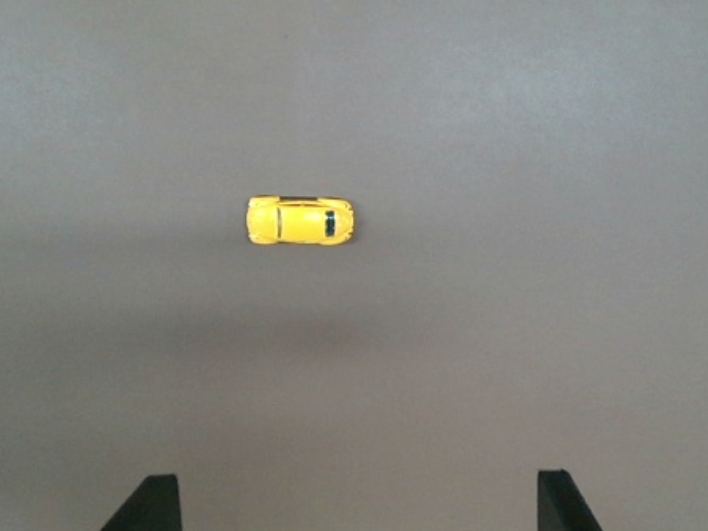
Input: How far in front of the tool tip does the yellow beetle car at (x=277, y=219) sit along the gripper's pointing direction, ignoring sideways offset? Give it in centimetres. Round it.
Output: 42 centimetres
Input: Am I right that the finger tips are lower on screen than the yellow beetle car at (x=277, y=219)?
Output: yes
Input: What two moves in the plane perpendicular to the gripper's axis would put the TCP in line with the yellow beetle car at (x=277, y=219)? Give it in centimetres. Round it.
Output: left by 10 centimetres, up by 5 centimetres
